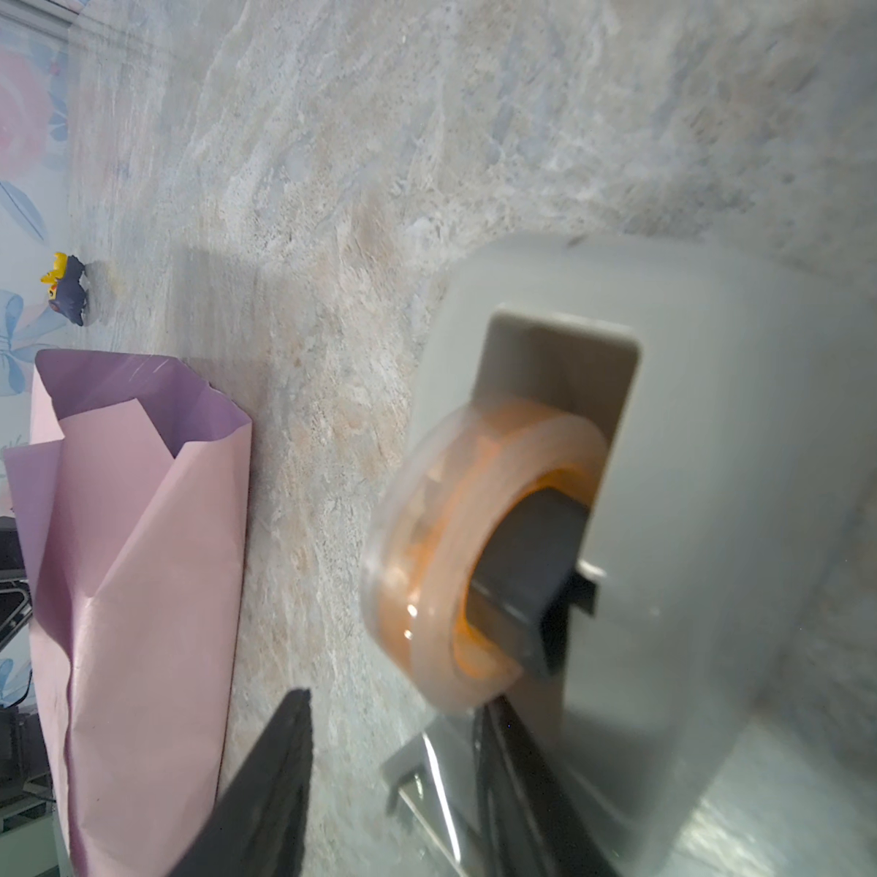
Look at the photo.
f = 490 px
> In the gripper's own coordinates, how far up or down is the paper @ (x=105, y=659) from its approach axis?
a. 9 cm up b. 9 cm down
b.
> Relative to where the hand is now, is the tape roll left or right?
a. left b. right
b.
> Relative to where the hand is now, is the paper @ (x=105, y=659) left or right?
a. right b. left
b.
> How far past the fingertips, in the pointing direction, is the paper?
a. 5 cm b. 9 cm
b.
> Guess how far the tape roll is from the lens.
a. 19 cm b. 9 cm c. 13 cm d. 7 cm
d.
